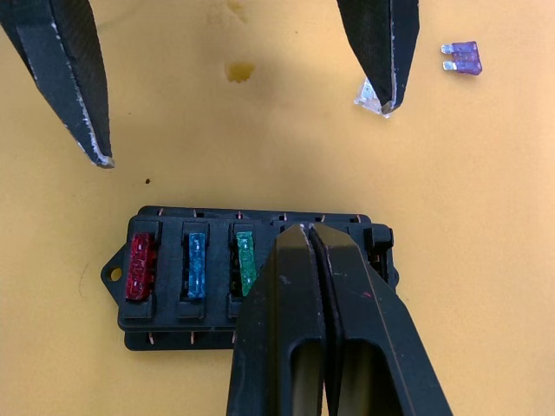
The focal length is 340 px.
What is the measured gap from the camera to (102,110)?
3.32 inches

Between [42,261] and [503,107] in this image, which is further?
[503,107]

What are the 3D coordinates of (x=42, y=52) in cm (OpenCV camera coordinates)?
(-5.1, -3.4, 7.3)

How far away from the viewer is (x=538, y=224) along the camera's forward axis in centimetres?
16.5

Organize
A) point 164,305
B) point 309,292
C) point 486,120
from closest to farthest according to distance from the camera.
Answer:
1. point 309,292
2. point 164,305
3. point 486,120

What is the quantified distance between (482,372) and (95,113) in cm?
17.1

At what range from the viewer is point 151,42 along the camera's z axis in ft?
0.49

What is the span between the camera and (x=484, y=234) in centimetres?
15.9

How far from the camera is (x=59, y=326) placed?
120mm

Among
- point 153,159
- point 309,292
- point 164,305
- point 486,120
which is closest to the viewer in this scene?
point 309,292

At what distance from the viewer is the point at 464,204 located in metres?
0.16

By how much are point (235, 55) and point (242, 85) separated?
0.050 feet

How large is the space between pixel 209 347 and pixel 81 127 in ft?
0.27

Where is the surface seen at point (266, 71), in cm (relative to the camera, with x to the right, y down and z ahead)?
(-0.5, -6.3, 15.8)

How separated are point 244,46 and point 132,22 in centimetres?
5.1

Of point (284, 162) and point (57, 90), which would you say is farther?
point (284, 162)

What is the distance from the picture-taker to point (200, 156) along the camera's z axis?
0.472ft

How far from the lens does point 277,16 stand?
16.5 cm

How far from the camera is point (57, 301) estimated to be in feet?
0.40

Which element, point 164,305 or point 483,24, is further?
point 483,24

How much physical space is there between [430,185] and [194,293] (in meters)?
0.12

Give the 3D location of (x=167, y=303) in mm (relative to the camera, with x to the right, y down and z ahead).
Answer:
(-34, 30, 106)

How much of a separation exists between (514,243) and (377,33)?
0.13m
